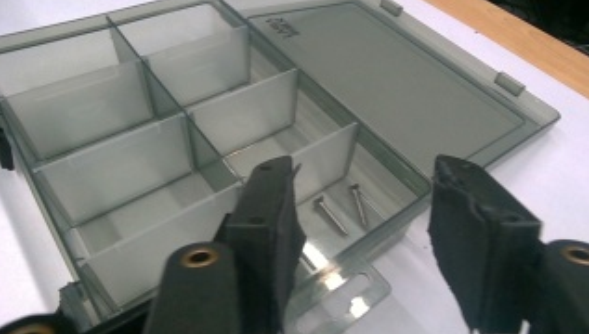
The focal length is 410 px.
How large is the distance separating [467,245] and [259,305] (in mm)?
42

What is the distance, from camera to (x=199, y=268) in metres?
0.068

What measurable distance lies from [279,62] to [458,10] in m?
0.255

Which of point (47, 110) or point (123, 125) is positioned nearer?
point (47, 110)

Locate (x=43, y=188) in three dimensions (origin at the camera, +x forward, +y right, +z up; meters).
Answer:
(0.164, -0.096, -0.008)

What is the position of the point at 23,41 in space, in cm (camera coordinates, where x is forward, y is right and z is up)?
(21.8, -13.9, 6.5)

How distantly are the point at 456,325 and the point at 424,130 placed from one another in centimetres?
11.8

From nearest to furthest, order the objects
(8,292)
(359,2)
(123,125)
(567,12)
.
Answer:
(8,292) → (123,125) → (359,2) → (567,12)

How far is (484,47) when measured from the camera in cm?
31.5

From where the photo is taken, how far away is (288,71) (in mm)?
213

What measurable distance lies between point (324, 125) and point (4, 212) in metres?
0.164

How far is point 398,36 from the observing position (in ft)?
1.008

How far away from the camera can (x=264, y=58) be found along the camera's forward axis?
24.4 cm

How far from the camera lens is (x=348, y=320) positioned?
0.140m

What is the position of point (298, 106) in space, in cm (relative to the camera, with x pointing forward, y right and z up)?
(23.3, 0.3, 3.5)

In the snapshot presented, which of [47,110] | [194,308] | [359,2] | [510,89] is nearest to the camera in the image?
[194,308]

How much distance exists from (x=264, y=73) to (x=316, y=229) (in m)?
0.108

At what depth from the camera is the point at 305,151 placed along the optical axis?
0.590 feet

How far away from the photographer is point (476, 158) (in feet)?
0.736

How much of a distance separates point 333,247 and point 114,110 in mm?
137

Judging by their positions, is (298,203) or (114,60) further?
(114,60)

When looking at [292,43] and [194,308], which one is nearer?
[194,308]

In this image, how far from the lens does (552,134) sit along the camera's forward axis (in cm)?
25.6
